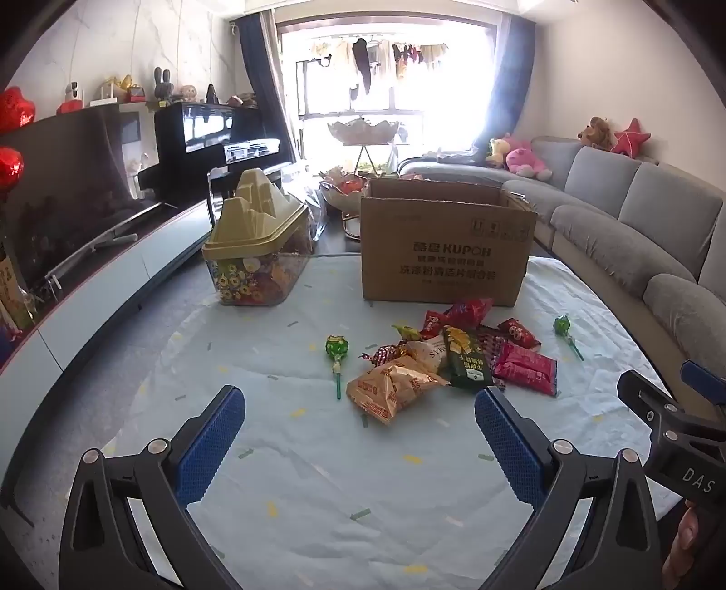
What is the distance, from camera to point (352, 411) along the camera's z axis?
249 mm

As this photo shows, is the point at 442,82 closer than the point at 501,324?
No

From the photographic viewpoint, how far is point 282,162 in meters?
2.363

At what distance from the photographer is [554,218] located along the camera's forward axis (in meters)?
1.109

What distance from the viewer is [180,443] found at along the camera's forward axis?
64 mm

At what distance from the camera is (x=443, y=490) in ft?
0.583

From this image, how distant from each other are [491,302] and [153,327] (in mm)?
1341

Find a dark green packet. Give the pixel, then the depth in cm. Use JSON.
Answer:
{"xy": [465, 359], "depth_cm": 26.0}

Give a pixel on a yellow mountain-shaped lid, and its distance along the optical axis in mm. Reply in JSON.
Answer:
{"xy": [253, 220], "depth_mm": 353}

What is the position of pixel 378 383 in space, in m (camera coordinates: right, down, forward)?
(0.016, 0.065, 0.236)

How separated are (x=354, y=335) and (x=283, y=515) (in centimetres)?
22.3

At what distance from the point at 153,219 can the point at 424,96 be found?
3779mm

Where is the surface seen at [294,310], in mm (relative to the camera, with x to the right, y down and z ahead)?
(-92, 2, 389)

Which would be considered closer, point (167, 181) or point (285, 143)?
point (167, 181)

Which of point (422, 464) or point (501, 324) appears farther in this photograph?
point (501, 324)

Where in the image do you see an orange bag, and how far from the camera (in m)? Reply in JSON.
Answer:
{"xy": [390, 390], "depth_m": 0.227}

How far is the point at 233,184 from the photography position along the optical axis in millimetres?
1891

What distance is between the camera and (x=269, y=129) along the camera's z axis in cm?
225.0

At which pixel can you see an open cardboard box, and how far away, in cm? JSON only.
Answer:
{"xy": [447, 250], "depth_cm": 33.9}

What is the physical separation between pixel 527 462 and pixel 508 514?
0.160 meters

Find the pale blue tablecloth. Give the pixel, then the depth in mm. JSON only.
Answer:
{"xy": [318, 477], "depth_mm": 193}

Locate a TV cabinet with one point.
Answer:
(105, 282)

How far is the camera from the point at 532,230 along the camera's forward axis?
302mm
